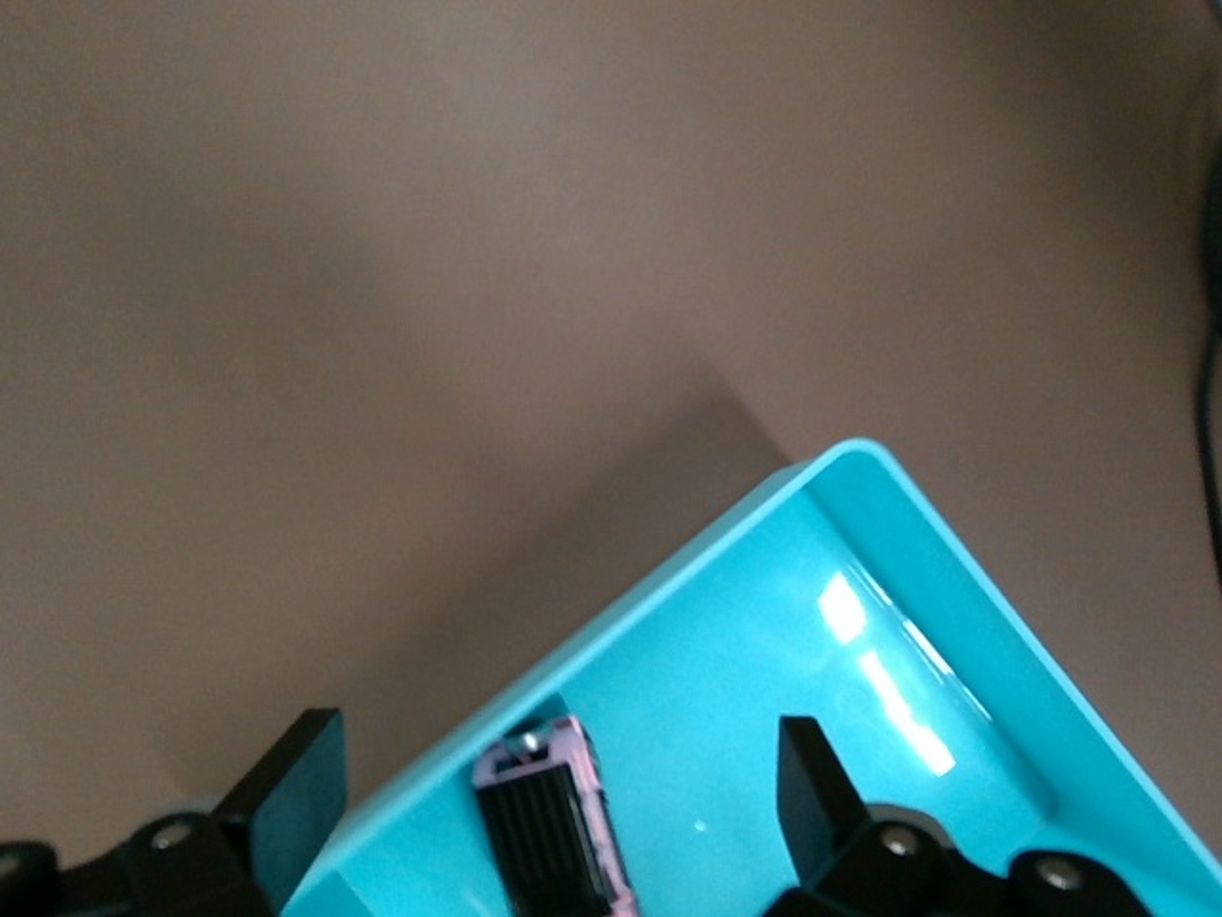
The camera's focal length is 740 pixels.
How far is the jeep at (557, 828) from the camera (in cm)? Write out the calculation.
Actual span ≈ 5.1 cm
Opposite edges: (492, 847), (608, 814)
Span in pixels = sqrt((608 - 492)^2 + (847 - 814)^2) = 121 px
Depth = focal length * actual span / span in pixels = 740 * 5.1 / 121 = 31.2 cm
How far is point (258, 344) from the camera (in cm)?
35.8
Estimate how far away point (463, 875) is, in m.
0.358
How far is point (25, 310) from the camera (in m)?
0.355
